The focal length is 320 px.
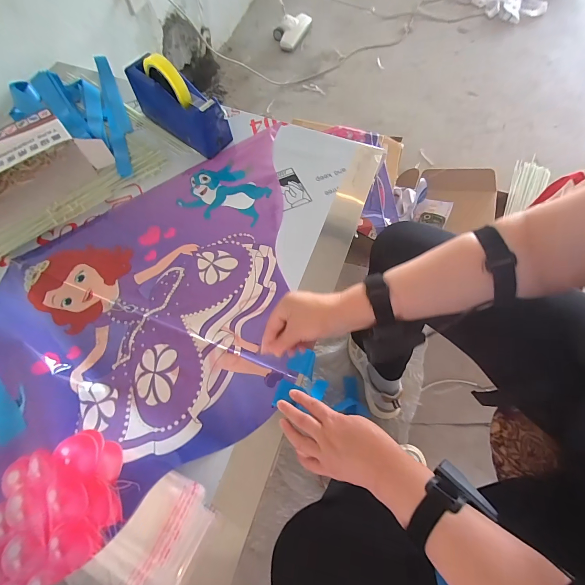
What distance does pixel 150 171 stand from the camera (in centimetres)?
61.3

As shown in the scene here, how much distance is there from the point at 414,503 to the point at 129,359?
42.2 cm

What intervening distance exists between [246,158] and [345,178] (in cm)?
19.9

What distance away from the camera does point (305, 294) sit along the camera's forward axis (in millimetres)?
419

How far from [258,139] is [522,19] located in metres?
1.64

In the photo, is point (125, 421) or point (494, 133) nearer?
point (125, 421)

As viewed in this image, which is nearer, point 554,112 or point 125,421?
point 125,421

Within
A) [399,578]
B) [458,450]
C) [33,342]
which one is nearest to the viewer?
[399,578]

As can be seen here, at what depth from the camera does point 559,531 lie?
1.100 ft

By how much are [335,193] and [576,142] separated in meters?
1.36

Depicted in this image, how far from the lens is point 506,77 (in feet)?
4.37

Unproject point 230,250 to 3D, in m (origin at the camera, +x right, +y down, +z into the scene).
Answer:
(-0.108, -0.073, 0.554)

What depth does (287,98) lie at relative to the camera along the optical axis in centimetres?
130.0

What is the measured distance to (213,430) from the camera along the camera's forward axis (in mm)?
444

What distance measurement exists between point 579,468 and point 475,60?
5.281 ft

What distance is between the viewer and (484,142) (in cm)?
118.4

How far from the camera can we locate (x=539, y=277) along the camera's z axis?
328 millimetres

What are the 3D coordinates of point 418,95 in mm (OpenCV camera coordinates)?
(519, -811, 1308)

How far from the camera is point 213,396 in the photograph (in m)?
0.46

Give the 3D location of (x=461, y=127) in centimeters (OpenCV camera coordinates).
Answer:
(65.0, -63.3, 122.0)

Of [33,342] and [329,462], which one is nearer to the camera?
[329,462]

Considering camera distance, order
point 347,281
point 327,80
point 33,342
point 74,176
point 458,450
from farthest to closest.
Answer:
point 327,80 → point 347,281 → point 458,450 → point 74,176 → point 33,342

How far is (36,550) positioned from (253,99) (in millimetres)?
1448
